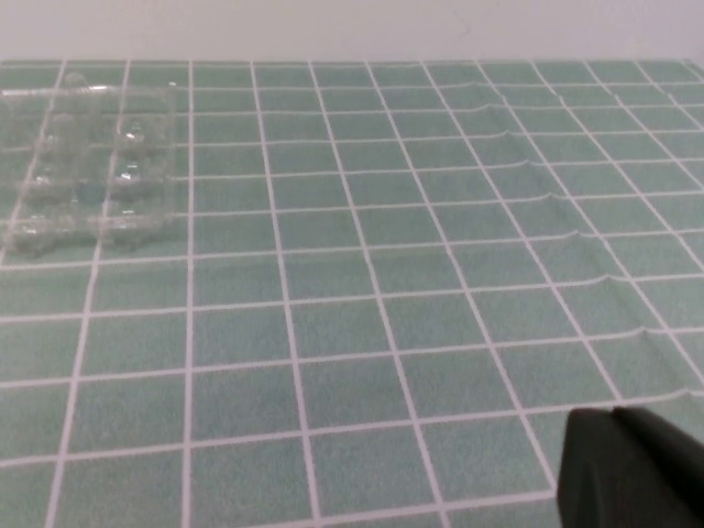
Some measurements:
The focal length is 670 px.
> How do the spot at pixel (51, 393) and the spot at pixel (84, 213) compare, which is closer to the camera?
The spot at pixel (51, 393)
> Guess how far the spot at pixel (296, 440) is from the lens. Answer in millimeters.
About 276 millimetres
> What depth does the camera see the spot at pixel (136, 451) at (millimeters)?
About 266 millimetres
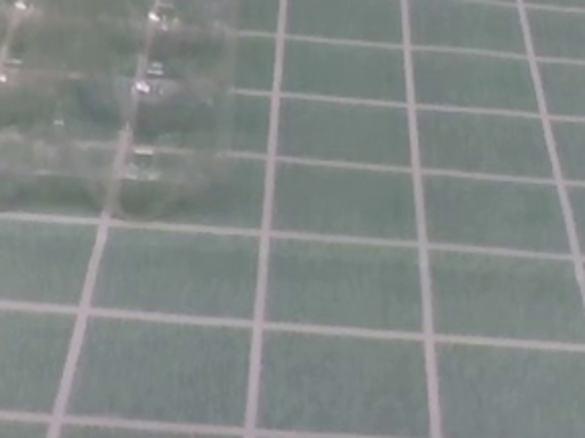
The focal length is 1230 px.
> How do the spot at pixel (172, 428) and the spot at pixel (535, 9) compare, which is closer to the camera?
The spot at pixel (172, 428)
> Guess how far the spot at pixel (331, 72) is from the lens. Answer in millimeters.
About 435 millimetres
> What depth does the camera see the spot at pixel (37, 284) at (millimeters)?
About 340 millimetres
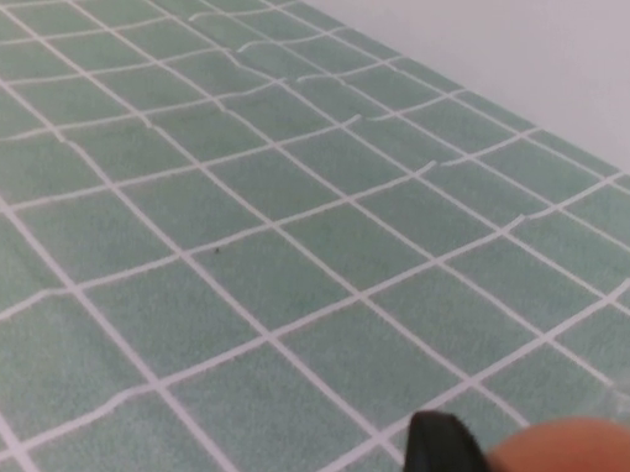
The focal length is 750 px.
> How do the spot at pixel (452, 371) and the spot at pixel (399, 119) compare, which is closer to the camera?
The spot at pixel (452, 371)
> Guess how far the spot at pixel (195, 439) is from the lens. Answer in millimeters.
About 187 millimetres
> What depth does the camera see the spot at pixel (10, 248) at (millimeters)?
About 236 millimetres
